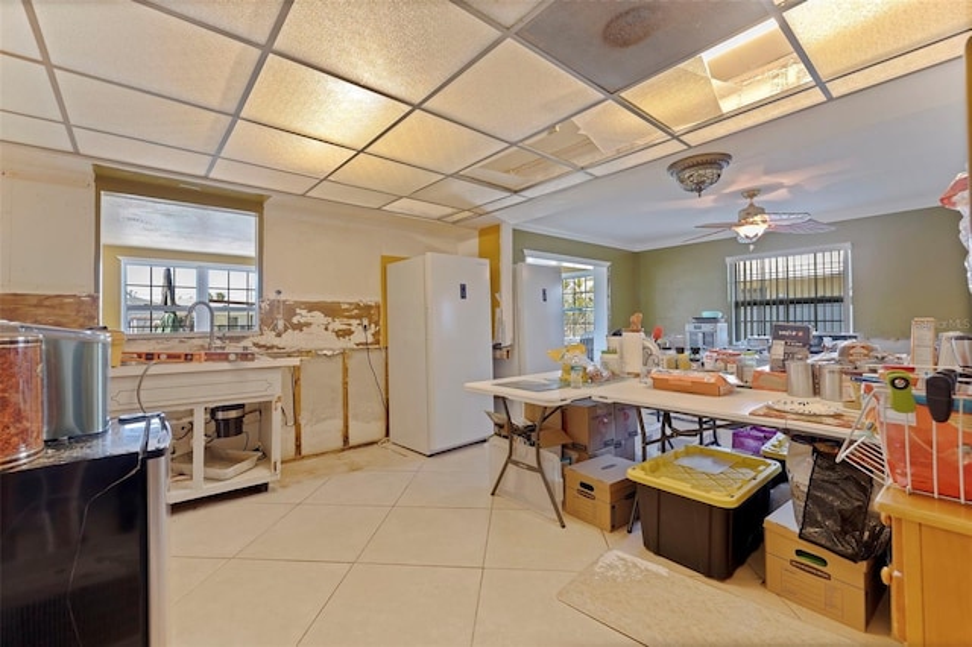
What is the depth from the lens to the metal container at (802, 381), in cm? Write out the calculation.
Opposite edges: (800, 360), (800, 397)
True size parallel to the image plane ≈ 18.7 cm
Apparent size = 397 − 360 = 37 px
Focal length ≈ 410 px
Depth = focal length × true size / apparent size = 410 × 18.7 / 37 = 207.2 cm
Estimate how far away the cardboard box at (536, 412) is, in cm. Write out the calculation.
Opposite edges: (523, 412), (562, 420)
True size parallel to the image plane ≈ 28.3 cm
Apparent size = √((562 − 523)² + (420 − 412)²) = 40 px
Depth = focal length × true size / apparent size = 410 × 28.3 / 40 = 290.1 cm
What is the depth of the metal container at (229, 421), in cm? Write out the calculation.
Opposite edges: (210, 415), (245, 415)
True size parallel to the image plane ≈ 26.2 cm
Apparent size = 245 − 210 = 35 px
Depth = focal length × true size / apparent size = 410 × 26.2 / 35 = 306.9 cm
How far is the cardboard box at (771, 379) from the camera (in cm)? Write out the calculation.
Opposite edges: (752, 378), (787, 383)
True size parallel to the image plane ≈ 19.7 cm
Apparent size = √((787 − 752)² + (383 − 378)²) = 35 px
Depth = focal length × true size / apparent size = 410 × 19.7 / 35 = 230.8 cm
